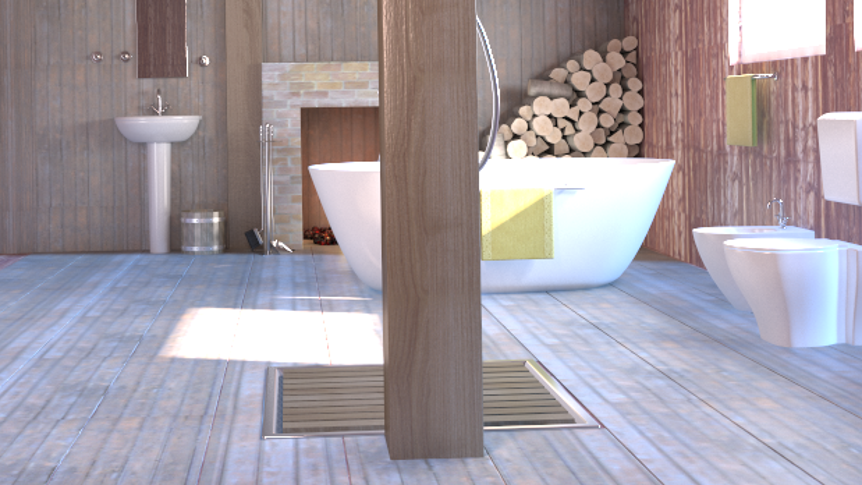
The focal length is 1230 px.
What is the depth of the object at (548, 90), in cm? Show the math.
Edge pixels: (526, 90), (574, 91)
Physical span ~ 33.1 cm
Apparent span = sqrt((574 - 526)**2 + (91 - 90)**2) = 48 px
Depth = focal length * physical span / apparent span = 1230 * 33.1 / 48 = 848.2 cm
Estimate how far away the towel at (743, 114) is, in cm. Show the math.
Edge pixels: (740, 75), (741, 145)
Physical span ~ 36.1 cm
Apparent span = sqrt((741 - 740)**2 + (145 - 75)**2) = 70 px
Depth = focal length * physical span / apparent span = 1230 * 36.1 / 70 = 634.3 cm
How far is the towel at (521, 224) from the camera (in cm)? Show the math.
Edge pixels: (481, 224), (553, 224)
Physical span ~ 35.7 cm
Apparent span = 553 - 481 = 72 px
Depth = focal length * physical span / apparent span = 1230 * 35.7 / 72 = 609.9 cm
